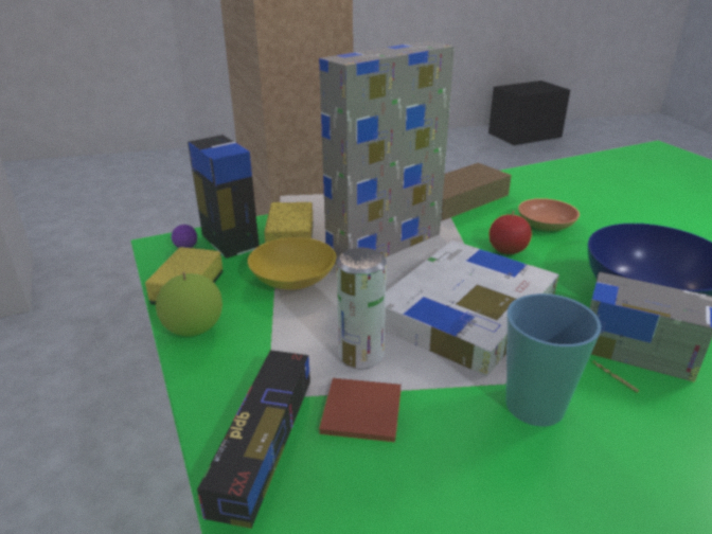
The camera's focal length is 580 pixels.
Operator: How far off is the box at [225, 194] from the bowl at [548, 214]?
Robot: 54.3cm
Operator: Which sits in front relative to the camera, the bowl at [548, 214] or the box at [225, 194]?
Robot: the box
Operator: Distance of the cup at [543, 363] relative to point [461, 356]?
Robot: 13.5cm
